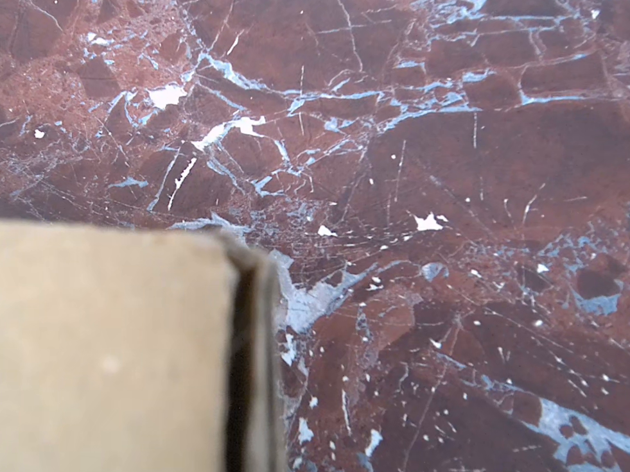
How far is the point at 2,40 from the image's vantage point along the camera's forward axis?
24.4 centimetres

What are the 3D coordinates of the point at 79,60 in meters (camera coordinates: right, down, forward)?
(-0.147, -0.104, 0.244)

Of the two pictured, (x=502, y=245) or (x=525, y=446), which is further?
(x=502, y=245)

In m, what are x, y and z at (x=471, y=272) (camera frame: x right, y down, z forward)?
(0.070, 0.016, 0.229)

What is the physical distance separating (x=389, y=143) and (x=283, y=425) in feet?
0.48

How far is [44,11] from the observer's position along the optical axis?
25.5 cm

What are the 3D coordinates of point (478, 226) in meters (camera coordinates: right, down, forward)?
(0.075, -0.005, 0.238)

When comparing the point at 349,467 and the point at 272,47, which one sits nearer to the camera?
the point at 349,467

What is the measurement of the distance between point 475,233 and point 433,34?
0.389 ft

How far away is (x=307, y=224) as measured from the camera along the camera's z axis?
226 mm

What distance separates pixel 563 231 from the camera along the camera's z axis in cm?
24.3

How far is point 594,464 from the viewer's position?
0.678 ft

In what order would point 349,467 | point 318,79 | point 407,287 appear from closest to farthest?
point 349,467 < point 407,287 < point 318,79

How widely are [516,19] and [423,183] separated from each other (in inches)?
4.80

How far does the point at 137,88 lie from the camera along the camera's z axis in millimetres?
242

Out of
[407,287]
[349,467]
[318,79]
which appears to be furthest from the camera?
[318,79]

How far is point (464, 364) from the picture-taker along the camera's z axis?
0.21 m

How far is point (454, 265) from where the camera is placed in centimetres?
22.9

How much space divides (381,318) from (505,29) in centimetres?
18.3

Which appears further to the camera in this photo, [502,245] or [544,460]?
[502,245]

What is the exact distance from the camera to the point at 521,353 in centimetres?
21.9

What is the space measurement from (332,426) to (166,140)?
15.9 centimetres

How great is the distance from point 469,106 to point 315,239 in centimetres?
11.4
